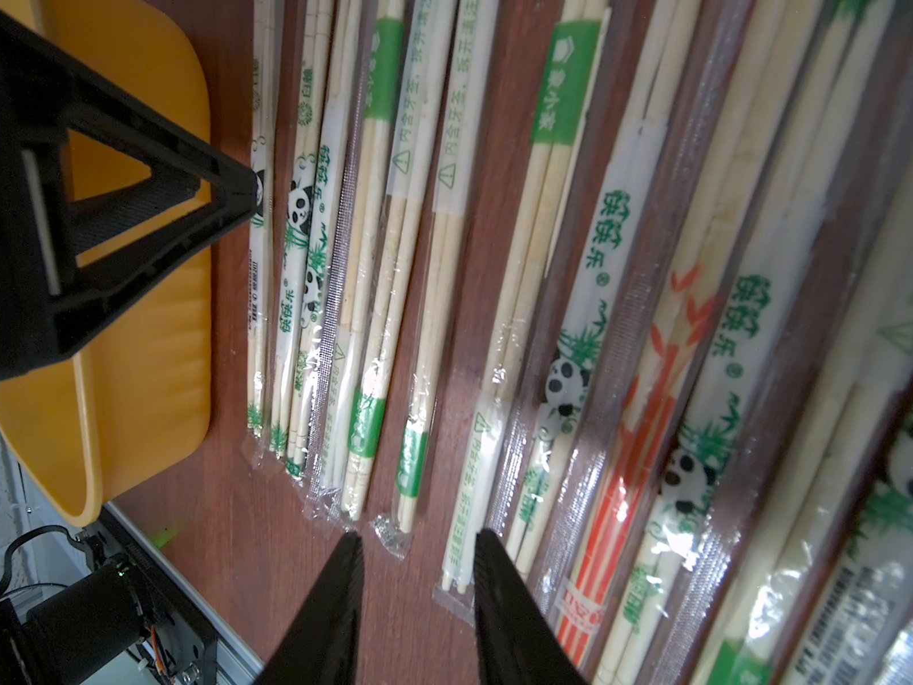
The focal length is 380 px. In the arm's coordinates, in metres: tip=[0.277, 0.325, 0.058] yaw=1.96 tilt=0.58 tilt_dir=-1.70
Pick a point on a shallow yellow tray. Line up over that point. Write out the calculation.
Shallow yellow tray: at (126, 422)
Where the gripper would land: (492, 476)
Offset right in the picture ~ -0.159 m
Offset up in the picture ~ 0.000 m
Picture right, in the arm's axes = (cos(yaw), sin(yaw)) = (cos(1.96), sin(1.96)) = (-0.379, 0.925)
Picture up, in the arm's axes = (-sin(yaw), cos(yaw)) = (-0.925, -0.379)
Move = offset right * picture right + offset up * picture up = -0.159 * (-0.379, 0.925) + 0.000 * (-0.925, -0.379) = (0.060, -0.147) m
Goal = tip + move = (0.277, 0.325) + (0.060, -0.147) = (0.337, 0.178) m
Length of the move = sqrt(0.060**2 + (-0.147)**2) = 0.159 m
Lined up already (within 0.02 m)? 0.159 >= 0.02, so no
